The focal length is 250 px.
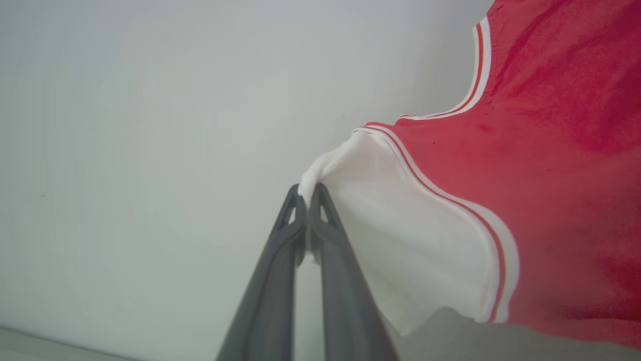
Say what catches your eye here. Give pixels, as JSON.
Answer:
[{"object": "pale wall", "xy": [149, 125]}]

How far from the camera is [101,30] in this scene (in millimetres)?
310
